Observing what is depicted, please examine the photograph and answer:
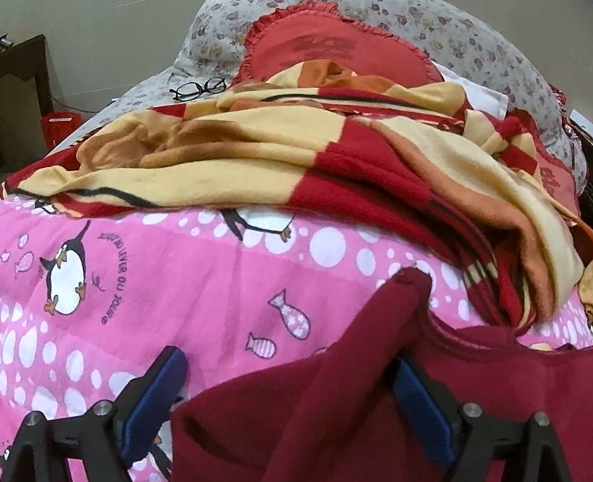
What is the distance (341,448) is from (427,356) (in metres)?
0.057

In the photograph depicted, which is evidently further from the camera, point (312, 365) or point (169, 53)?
point (169, 53)

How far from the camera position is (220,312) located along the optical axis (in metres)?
0.117

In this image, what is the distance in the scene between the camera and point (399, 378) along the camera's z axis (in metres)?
0.093

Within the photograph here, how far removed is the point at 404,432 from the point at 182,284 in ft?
0.387

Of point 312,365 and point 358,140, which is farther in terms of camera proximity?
point 358,140

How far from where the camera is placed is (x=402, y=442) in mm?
83

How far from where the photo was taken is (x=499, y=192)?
0.161 metres

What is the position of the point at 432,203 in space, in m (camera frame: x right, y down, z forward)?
(0.082, -0.024, 0.152)

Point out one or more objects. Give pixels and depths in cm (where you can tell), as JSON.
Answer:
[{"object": "pink penguin quilt", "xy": [138, 291], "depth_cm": 11.5}, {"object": "flowered bedding", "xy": [455, 28]}, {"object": "striped blanket", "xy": [297, 155], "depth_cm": 15.5}, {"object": "maroon garment", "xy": [388, 418], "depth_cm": 9.0}, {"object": "red frilled cushion", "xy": [333, 51], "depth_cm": 40.3}]

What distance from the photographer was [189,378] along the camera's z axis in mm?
100

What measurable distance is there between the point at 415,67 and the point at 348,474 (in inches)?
20.73

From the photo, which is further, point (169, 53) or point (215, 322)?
point (169, 53)

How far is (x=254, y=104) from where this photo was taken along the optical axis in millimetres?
269

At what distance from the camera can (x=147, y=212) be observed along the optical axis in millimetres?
140

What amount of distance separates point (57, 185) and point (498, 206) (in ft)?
1.136

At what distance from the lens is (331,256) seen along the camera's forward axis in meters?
0.143

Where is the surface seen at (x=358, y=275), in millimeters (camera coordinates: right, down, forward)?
(32, 17, 140)
